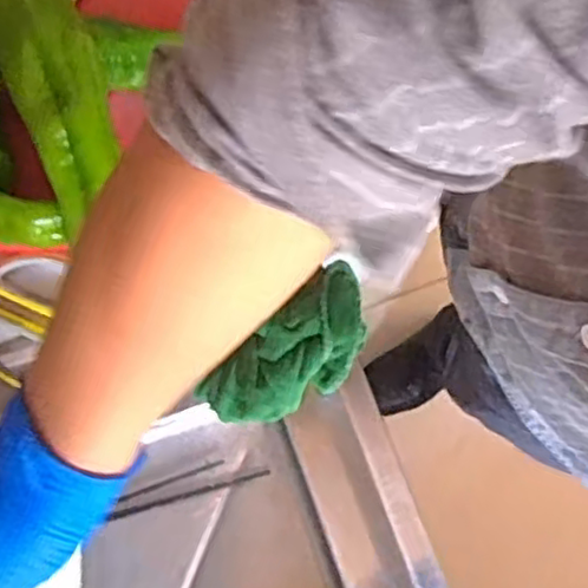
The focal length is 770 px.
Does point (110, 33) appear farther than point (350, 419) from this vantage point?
No

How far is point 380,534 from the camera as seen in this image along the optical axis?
0.609m

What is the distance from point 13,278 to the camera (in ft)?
1.706

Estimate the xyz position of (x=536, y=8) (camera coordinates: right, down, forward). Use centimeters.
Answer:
(5.4, -6.4, 17.0)

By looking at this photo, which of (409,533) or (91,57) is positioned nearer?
(91,57)

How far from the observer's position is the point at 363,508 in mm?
608

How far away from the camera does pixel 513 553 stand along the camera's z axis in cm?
153.6

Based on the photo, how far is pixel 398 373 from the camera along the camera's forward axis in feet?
4.370

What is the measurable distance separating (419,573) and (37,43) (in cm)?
44.8

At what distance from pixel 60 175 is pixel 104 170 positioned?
2.6cm

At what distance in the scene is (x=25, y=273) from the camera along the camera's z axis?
521mm

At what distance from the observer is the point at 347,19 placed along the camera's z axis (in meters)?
0.188

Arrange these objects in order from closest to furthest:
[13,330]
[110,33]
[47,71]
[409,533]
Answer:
1. [47,71]
2. [110,33]
3. [13,330]
4. [409,533]

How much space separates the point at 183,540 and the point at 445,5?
0.802 metres

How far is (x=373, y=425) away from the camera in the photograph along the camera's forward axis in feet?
1.994

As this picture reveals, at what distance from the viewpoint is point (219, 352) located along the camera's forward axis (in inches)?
12.71

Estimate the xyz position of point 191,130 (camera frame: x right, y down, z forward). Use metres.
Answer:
(-0.030, -0.049, 0.227)

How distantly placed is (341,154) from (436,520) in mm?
1427

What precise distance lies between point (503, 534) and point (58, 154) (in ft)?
4.400

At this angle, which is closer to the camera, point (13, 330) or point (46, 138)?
point (46, 138)

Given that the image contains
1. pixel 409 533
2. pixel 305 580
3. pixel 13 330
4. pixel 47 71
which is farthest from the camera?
pixel 305 580

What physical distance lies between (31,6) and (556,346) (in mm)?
335

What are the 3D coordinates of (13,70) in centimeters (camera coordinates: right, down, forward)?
(-16.2, -12.9, 43.2)
